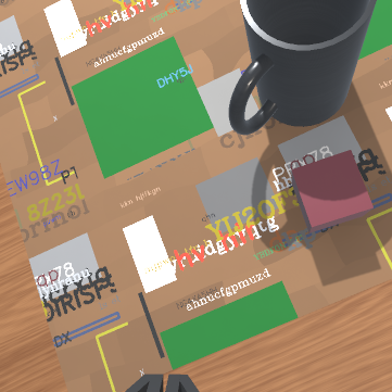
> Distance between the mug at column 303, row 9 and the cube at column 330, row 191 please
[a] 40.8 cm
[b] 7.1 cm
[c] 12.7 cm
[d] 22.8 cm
c
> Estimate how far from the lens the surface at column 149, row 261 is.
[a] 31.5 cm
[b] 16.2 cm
a
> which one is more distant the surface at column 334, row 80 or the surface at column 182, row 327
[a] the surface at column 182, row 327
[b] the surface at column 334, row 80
a
